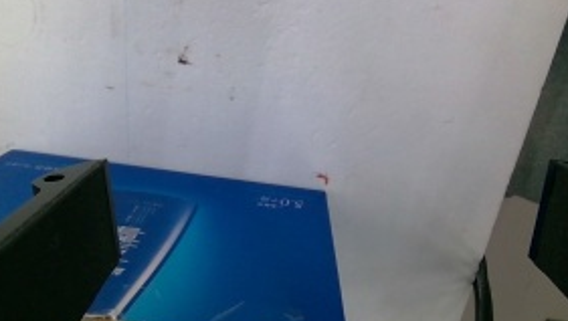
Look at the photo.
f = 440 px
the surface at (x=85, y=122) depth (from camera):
32.8 cm
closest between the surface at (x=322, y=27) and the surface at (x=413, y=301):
the surface at (x=322, y=27)
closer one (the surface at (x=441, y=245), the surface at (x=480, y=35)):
the surface at (x=480, y=35)
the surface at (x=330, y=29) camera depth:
30.2 cm
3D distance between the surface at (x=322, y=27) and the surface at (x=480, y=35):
10.9 cm
